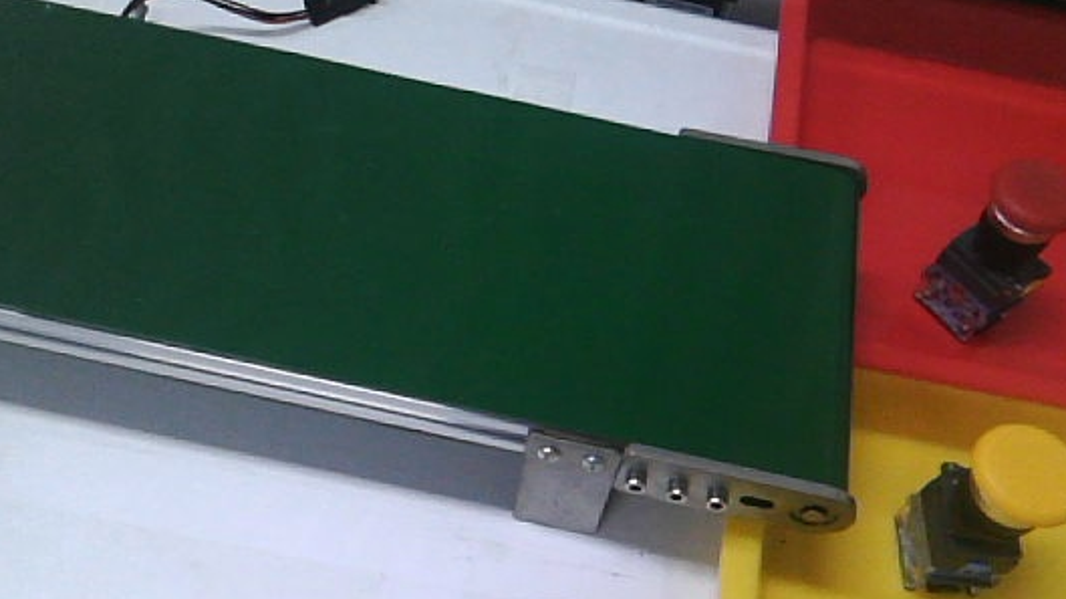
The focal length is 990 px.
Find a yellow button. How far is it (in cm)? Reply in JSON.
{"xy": [1032, 485], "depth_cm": 33.2}
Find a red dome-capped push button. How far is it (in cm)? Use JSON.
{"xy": [1036, 200], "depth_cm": 39.2}
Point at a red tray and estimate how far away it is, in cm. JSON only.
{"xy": [927, 81], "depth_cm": 54.1}
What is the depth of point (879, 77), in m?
0.540
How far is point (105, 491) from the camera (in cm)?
38.7
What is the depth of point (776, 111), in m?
0.471
